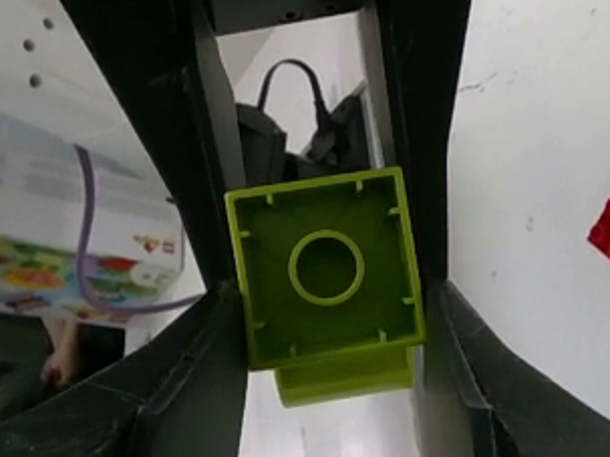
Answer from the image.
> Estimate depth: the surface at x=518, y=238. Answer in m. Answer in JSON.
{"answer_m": 0.471}
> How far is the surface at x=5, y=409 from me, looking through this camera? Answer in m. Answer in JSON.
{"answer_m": 2.781}
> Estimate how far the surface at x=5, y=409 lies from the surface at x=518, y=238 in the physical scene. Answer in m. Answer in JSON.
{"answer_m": 2.646}
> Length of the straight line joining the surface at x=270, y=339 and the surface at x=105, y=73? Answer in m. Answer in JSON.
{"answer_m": 0.055}
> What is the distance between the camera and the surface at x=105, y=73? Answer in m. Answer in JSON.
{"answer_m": 0.137}
